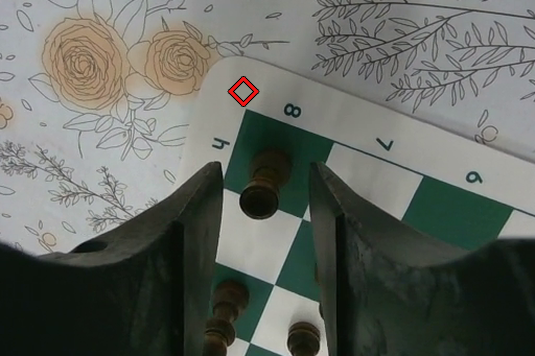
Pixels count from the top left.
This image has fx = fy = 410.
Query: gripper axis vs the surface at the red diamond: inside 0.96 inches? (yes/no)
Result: yes
